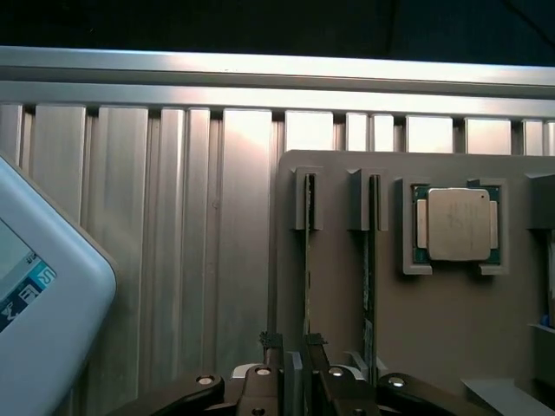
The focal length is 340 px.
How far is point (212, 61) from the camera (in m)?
0.221
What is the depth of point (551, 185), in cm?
20.1
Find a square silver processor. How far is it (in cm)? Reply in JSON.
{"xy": [460, 216], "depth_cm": 20.0}
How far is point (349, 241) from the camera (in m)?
0.212
